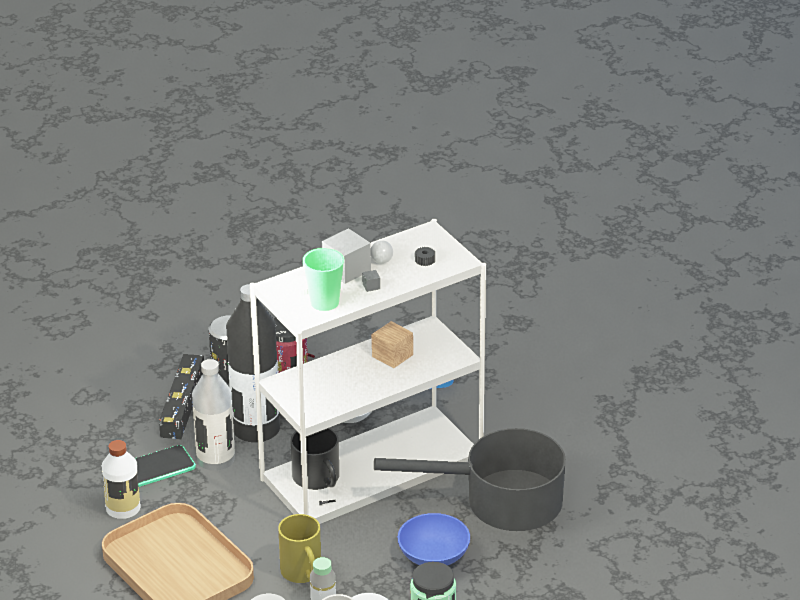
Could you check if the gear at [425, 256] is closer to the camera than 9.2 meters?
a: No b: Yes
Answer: b
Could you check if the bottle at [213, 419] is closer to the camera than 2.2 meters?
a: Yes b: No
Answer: b
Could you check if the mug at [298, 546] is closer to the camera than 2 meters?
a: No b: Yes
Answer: a
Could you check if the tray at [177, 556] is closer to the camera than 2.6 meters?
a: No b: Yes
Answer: a
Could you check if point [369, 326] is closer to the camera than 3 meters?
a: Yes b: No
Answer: b
